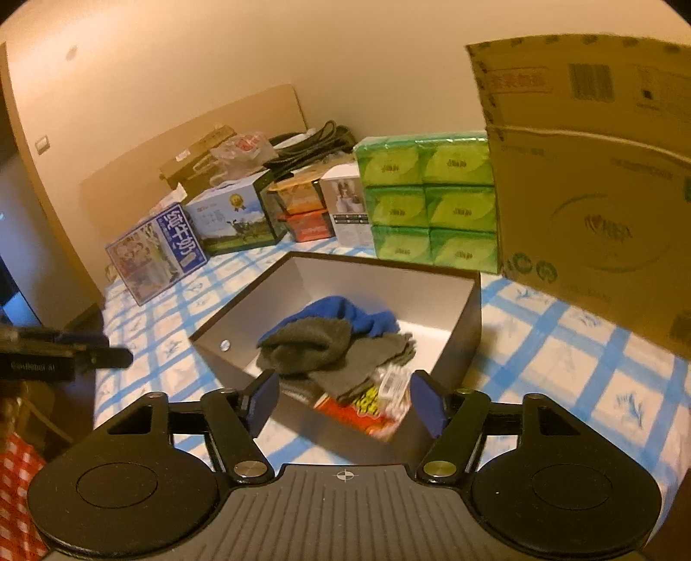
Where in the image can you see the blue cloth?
(345, 312)

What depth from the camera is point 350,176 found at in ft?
2.124

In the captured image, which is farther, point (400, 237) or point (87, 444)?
point (400, 237)

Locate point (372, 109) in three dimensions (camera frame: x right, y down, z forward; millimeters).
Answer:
(122, -835, 1254)

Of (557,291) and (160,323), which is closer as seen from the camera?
(557,291)

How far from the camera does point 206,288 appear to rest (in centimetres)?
82.6

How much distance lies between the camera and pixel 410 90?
103.1 cm

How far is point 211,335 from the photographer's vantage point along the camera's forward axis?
463 millimetres

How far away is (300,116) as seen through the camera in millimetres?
1706

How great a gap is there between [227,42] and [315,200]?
4.643 feet

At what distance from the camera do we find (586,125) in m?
0.256

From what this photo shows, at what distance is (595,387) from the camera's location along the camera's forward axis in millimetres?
304

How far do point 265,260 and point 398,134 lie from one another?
82.1cm

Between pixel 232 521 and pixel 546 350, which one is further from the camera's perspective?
pixel 546 350

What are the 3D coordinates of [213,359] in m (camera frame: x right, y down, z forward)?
(-0.177, 0.082, 0.406)

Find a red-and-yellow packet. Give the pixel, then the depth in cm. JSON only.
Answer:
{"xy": [367, 414], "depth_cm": 39.0}

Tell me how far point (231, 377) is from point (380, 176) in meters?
0.432

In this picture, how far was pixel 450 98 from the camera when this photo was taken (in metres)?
0.919

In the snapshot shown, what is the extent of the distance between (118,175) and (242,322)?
1404mm
